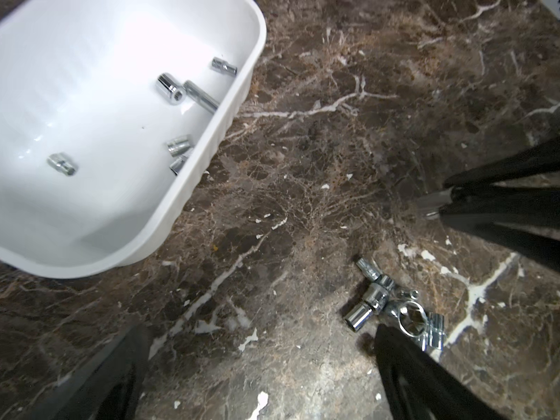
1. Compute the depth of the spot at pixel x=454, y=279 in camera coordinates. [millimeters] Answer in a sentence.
The camera is 233 millimeters from the spot at pixel x=454, y=279.
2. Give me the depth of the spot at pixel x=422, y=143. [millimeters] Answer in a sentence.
The depth is 272 millimeters.
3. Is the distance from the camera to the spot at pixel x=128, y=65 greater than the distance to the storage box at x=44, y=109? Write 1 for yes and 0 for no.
1
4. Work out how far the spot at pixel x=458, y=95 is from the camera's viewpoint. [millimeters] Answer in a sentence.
The spot at pixel x=458, y=95 sits about 305 millimeters away.
